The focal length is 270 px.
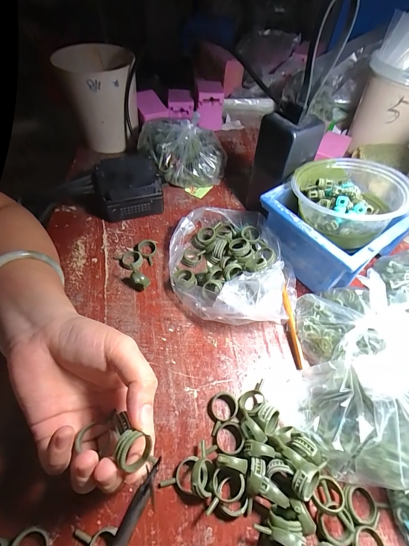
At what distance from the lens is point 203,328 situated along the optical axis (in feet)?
0.942

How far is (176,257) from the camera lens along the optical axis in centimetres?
32.6

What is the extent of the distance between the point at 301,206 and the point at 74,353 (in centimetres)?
25.6

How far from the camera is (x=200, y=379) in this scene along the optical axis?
258 mm

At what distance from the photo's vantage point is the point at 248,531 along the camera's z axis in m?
0.196

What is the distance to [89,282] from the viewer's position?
315mm

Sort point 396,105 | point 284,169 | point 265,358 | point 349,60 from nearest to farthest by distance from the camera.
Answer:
point 265,358, point 284,169, point 396,105, point 349,60

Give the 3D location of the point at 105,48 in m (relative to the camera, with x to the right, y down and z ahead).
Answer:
(-0.148, -0.333, 0.406)

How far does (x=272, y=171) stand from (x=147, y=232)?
174 millimetres

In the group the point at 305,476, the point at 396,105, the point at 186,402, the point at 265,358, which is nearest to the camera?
the point at 305,476

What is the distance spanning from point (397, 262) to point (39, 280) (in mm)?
361

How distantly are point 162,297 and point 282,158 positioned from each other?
0.671ft

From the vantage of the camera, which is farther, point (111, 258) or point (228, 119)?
point (228, 119)

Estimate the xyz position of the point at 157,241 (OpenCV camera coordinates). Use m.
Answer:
(-0.062, -0.041, 0.356)

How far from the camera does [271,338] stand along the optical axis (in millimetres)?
286

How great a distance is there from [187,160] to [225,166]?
0.076m

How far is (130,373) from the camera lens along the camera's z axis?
7.23 inches

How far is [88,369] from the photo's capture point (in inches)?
7.76

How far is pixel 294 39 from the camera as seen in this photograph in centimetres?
64.9

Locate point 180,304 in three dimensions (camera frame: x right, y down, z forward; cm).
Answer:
(-2.7, 3.4, 30.1)

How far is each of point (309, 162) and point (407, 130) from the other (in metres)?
0.258

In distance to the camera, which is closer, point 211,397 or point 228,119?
point 211,397

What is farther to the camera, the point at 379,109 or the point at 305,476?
the point at 379,109
